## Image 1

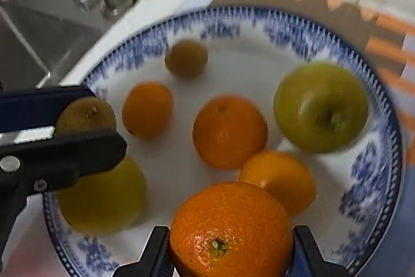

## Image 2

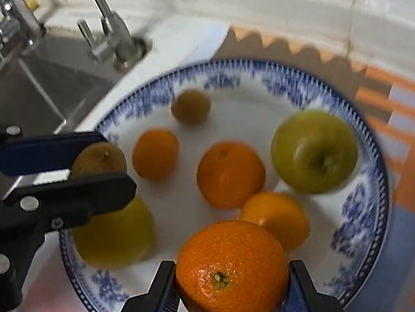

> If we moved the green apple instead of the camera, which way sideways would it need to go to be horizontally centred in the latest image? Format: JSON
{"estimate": "left"}
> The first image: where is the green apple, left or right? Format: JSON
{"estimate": "right"}
